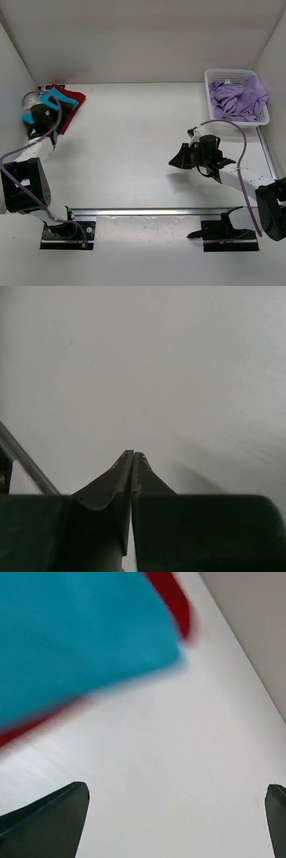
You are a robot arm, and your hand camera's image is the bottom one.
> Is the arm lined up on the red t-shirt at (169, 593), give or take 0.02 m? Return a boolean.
False
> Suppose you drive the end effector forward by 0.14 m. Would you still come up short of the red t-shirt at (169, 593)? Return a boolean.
True
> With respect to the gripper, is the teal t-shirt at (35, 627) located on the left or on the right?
Left
